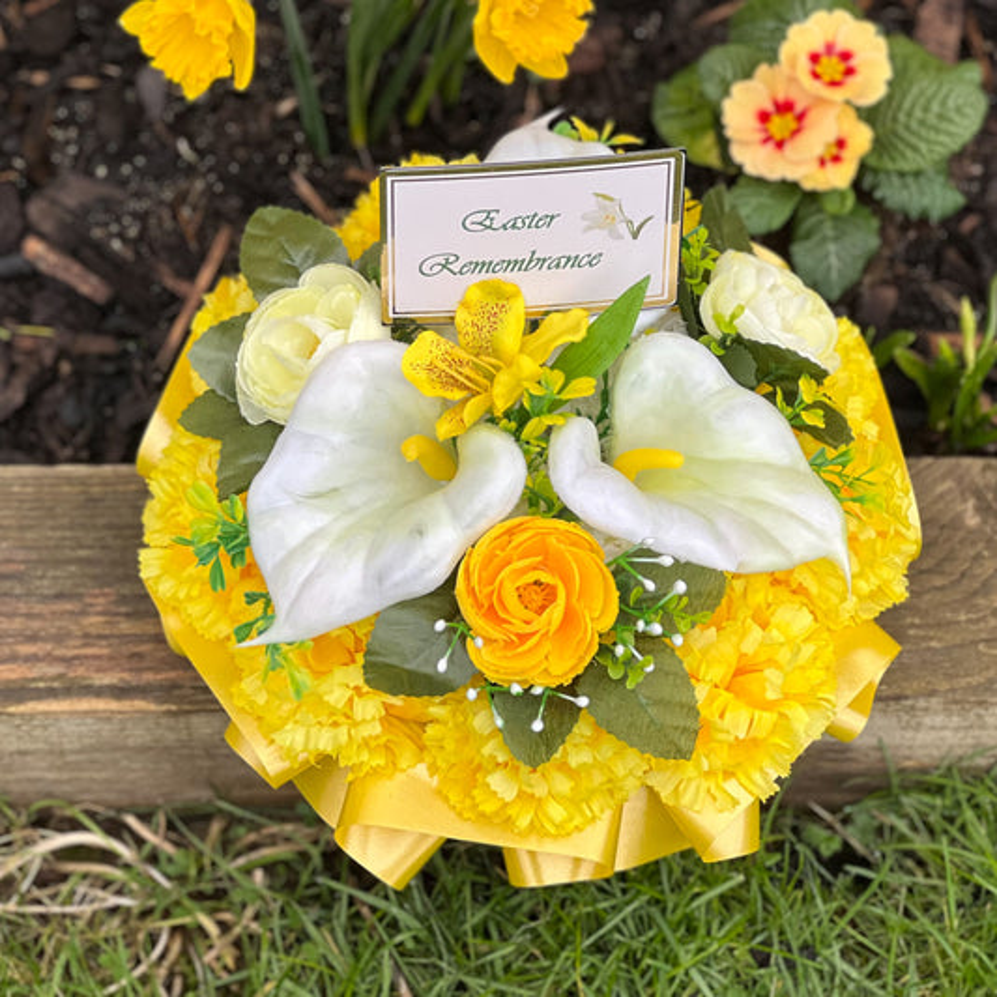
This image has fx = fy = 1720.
For the yellow carnation at [751, 696], the width is 7.2 cm.
For the funeral flower arrangement at [526, 549], the width is 23.7 cm.
The longest measurement of the white card is around 9.1 cm.
The range from the camera to the white card is 53.5 cm.
